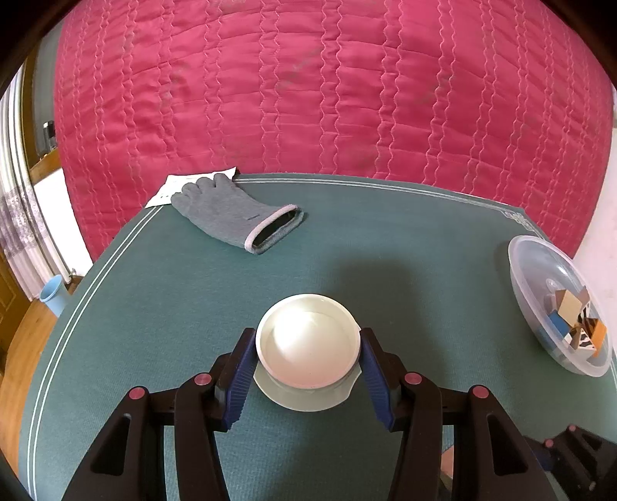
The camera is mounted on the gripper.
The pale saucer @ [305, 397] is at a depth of 4 inches.
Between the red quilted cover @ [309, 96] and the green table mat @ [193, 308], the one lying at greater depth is the red quilted cover.
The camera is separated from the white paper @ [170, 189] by 14 inches.
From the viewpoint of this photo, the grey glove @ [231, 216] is 10 inches away.
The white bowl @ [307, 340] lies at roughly 4 inches from the camera.
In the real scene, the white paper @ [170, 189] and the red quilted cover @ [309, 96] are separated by 11 inches, point to point.
